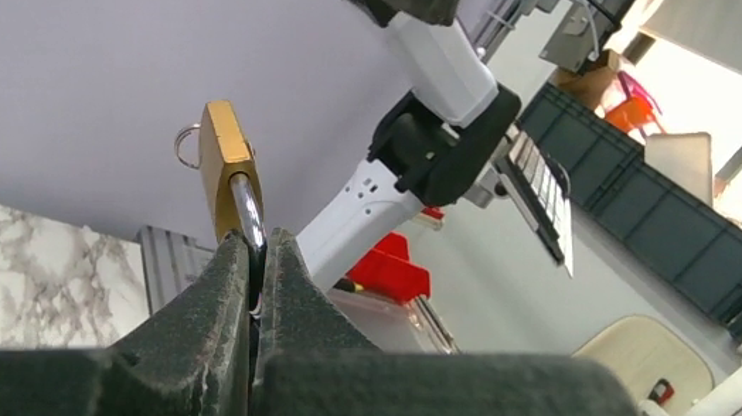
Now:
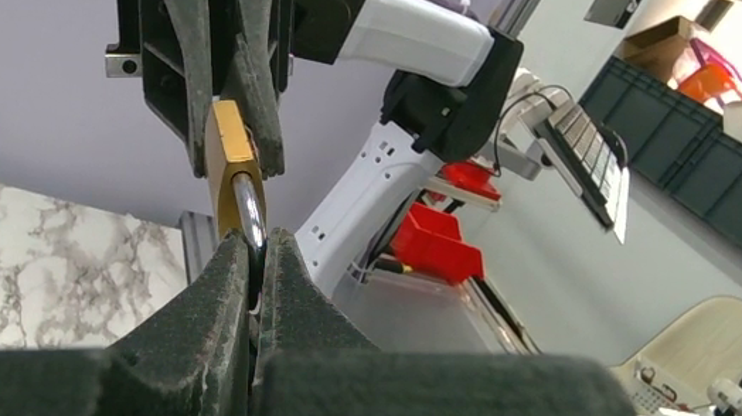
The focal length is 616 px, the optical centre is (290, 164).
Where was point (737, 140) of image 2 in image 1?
[656, 170]
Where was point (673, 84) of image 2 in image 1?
[601, 112]
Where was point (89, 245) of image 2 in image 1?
[48, 260]
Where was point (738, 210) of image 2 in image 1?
[653, 235]
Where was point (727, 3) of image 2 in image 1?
[650, 40]
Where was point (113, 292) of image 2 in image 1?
[74, 310]
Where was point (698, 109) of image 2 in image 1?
[623, 139]
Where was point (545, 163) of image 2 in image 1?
[499, 193]
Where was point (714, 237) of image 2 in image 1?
[632, 259]
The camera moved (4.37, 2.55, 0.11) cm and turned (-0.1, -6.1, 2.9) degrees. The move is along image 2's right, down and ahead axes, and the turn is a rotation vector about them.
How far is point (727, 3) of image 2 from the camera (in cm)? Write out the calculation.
Same point in image 1: (650, 40)
Lens distortion: small
Corrected for the turn = (650, 40) rotated by (0.1, 6.1, -2.9) degrees = (737, 9)
Parallax in x = 737 - 727 = 10 px
Pixels from centre = 737 - 290 = 447 px
Depth = (focal length * move right - pixels from centre * move ahead) / parallax = (616 * 4.37 - 447 * 0.11) / 10 = (2691.92 - 49.17) / 10 = 2642.75 / 10 = 264.3 cm
